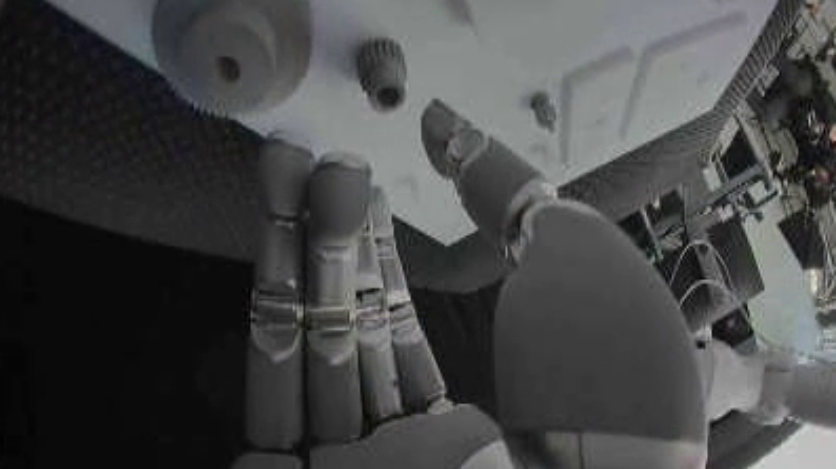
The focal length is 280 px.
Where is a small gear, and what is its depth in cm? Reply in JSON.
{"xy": [386, 68], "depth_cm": 10.4}
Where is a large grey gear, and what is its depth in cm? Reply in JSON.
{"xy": [230, 15], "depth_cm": 5.8}
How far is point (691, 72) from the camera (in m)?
0.176
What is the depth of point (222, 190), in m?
0.147
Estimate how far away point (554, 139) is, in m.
0.226
